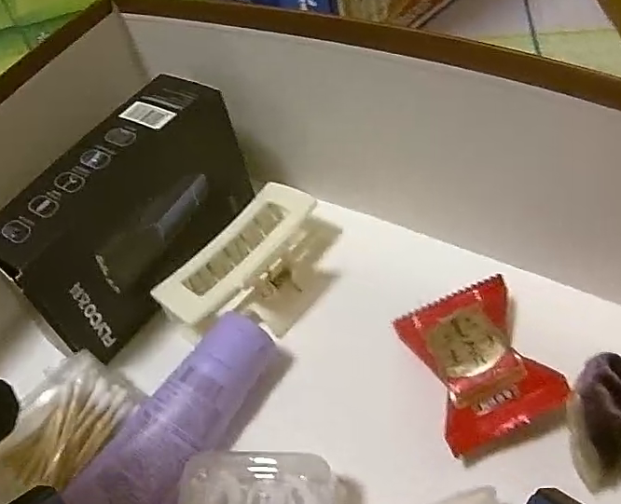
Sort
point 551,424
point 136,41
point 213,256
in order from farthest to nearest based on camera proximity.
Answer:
point 136,41, point 213,256, point 551,424

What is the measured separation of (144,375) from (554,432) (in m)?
0.182

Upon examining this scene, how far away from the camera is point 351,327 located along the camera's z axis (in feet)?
1.018

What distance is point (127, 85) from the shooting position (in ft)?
1.184

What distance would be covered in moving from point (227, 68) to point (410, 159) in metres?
0.098

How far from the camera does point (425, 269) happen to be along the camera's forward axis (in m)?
0.325

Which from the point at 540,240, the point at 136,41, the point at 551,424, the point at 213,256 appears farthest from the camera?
the point at 136,41

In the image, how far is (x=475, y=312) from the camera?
276 millimetres

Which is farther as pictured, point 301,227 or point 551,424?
point 301,227

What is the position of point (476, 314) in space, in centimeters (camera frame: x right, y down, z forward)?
(6.7, 2.4, 27.6)

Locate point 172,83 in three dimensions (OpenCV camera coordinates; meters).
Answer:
(-0.066, -0.082, 0.327)

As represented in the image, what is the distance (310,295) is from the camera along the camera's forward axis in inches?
12.84

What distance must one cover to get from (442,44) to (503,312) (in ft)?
0.372

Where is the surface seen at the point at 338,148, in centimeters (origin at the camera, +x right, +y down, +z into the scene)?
(1.3, -4.9, 32.5)

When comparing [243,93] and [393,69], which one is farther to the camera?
[243,93]

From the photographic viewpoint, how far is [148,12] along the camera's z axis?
33.0cm

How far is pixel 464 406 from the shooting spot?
0.253 m

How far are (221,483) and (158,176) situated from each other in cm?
13.7

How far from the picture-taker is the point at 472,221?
31.0 centimetres

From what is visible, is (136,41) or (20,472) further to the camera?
(136,41)

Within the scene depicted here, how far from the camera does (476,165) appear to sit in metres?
0.282

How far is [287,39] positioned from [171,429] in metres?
0.170

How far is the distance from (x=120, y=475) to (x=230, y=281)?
3.82 inches
